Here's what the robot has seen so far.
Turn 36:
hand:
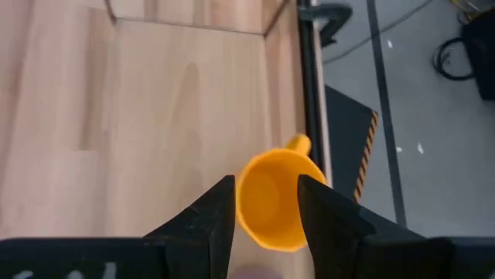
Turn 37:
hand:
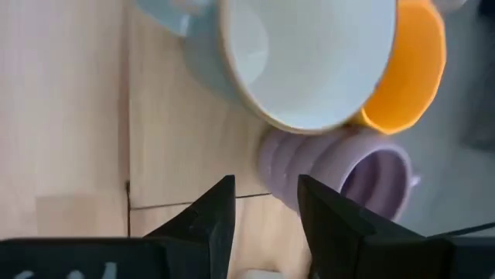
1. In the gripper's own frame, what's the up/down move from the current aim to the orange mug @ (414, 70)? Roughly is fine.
0.04 m up
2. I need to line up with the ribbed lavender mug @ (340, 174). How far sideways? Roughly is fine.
0.05 m to the right
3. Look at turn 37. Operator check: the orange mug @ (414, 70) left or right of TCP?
right
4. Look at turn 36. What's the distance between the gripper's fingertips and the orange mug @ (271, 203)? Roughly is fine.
0.20 m
